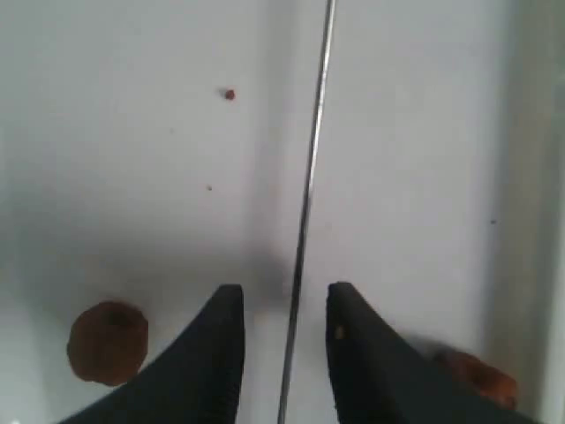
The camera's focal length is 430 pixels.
Input: what depth is pixel (423, 193) at
Tell me briefly.
Output: I'd estimate 0.125 metres.
Input: Taking 0.06 metres as the threshold, is pixel (342, 193) beyond it from the camera?
Output: Yes.
Input: Pixel (224, 252) is less than 0.32 metres from camera, true?
Output: Yes.
Input: What is the distance between pixel (171, 19) and pixel (224, 252), measured point to point? Tell me briefly.
Output: They're about 0.073 metres apart.
Input: Is pixel (401, 140) out past 0.2 metres from the camera?
Output: No.
Input: Give me the range from the camera to pixel (440, 155). Tell me briefly.
Output: Estimated at 0.122 metres.
Input: Distance from camera to pixel (252, 26): does it exceed 0.3 metres?
Output: No.
